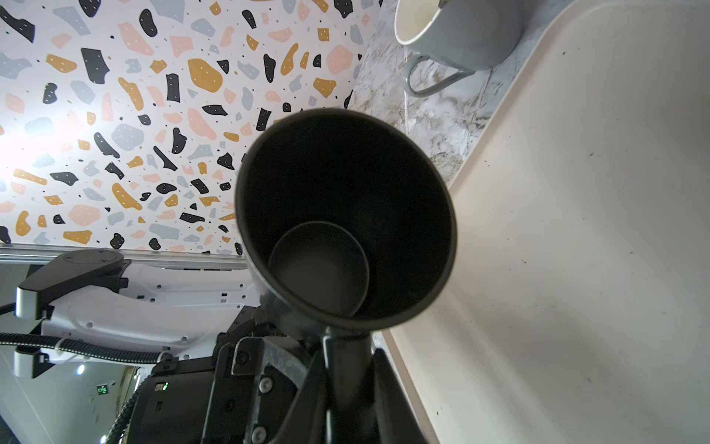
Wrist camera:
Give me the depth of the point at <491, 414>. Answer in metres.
Approximately 0.218 metres.
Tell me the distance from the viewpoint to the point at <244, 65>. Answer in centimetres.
It's about 54.1 centimetres away.
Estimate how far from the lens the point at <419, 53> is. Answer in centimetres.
Around 23.4 centimetres.
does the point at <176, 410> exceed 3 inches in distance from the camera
yes
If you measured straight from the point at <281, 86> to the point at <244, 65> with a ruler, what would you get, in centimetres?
About 8.4 centimetres.
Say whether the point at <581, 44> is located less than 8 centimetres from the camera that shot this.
no
